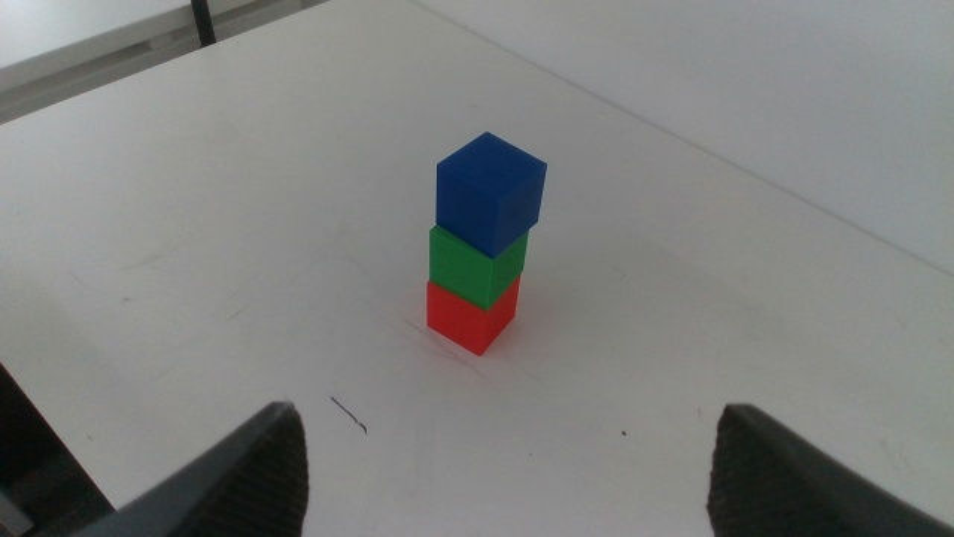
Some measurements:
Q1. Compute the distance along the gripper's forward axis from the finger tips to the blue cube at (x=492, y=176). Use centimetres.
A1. about 30.7cm

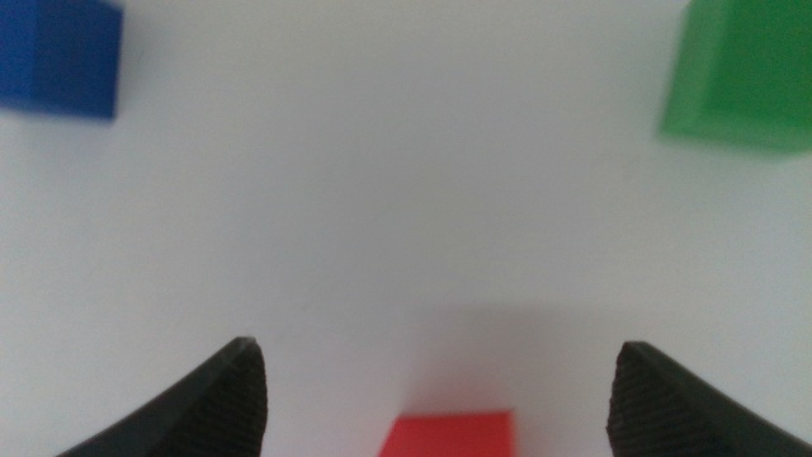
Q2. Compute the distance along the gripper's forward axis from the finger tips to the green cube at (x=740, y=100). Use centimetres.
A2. about 9.1cm

